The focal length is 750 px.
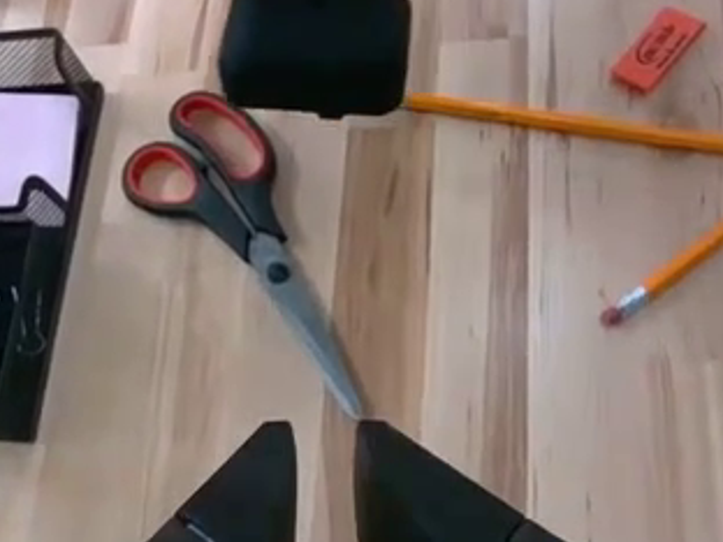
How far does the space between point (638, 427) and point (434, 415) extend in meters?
0.083

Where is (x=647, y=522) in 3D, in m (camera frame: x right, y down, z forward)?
(0.113, 0.101, 0.308)

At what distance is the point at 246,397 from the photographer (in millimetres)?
346

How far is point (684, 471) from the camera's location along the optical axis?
31.4cm

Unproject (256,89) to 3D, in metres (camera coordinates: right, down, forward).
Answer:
(-0.031, -0.052, 0.220)

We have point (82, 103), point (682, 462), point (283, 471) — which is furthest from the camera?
point (82, 103)

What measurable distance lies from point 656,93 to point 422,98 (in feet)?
0.358

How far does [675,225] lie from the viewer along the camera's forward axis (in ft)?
1.164

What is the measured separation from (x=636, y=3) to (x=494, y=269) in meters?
0.158

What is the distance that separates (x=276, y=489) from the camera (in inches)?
3.09

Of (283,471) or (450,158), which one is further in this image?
(450,158)

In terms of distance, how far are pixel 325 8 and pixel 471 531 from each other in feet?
0.604

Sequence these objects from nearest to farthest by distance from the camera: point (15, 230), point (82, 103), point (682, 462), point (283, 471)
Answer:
point (283, 471), point (682, 462), point (15, 230), point (82, 103)

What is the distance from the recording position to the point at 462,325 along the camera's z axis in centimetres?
34.8

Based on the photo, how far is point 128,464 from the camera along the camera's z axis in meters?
0.339

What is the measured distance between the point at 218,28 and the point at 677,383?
0.300 m

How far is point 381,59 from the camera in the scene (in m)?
0.218

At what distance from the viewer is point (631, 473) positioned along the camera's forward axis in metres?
0.316

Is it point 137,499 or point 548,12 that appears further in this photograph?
point 548,12

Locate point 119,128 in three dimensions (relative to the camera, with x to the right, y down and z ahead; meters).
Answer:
(-0.136, -0.080, 0.413)

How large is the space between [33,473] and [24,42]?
22.6 centimetres

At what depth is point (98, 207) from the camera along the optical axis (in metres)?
0.395
